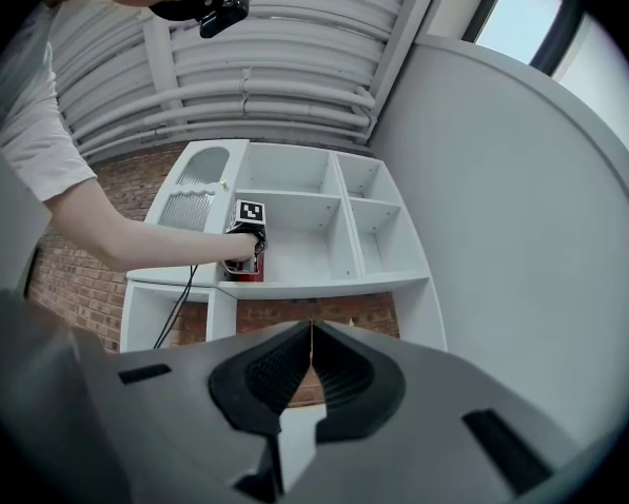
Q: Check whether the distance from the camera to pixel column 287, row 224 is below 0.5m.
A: Nope
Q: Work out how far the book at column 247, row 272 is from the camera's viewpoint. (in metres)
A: Roughly 0.360m
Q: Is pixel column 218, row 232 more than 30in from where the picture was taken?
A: Nope
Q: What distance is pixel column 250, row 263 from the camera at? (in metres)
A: Roughly 0.363m
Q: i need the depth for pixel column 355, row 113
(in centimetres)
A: Roughly 109.1cm
